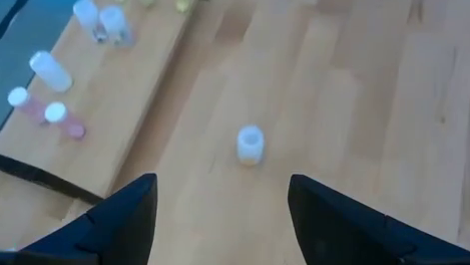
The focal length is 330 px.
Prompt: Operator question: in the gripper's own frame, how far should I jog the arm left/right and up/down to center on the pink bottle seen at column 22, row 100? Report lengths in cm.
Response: 23.2 centimeters left, 4.2 centimeters down

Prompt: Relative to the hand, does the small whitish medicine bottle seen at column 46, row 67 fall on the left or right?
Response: left

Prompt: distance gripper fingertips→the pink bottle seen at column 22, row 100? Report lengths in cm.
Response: 39.0 centimeters

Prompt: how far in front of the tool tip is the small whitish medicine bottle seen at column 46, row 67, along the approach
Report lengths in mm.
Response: 350 millimeters

